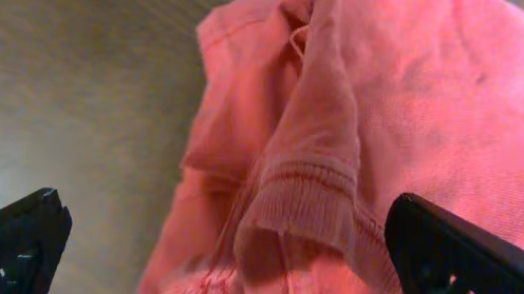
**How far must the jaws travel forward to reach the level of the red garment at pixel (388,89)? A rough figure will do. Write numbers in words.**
Four centimetres.

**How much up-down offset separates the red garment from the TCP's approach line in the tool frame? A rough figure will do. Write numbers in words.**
Three centimetres up.

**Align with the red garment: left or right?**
Right.

